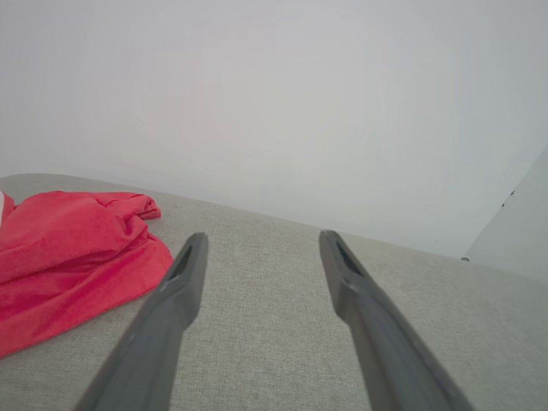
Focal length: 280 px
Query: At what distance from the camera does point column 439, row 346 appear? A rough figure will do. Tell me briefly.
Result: Depth: 0.30 m.
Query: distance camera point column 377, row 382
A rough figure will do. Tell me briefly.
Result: Depth: 0.06 m.
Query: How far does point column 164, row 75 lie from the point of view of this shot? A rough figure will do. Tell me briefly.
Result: It's 0.48 m away.
